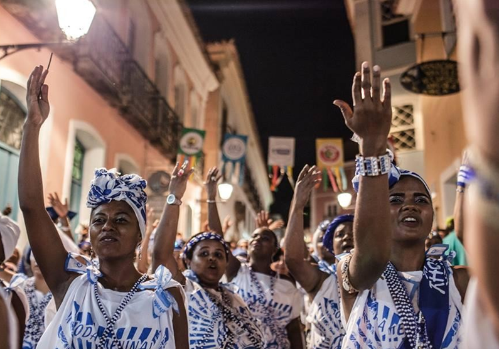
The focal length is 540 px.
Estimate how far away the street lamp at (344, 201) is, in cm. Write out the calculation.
Edges: (344, 192), (344, 208)
Real span ≈ 27.1 cm
Span in pixels = 208 - 192 = 16 px
Distance from the camera = focal length × real span / span in pixels = 540 × 27.1 / 16 = 914.6 cm
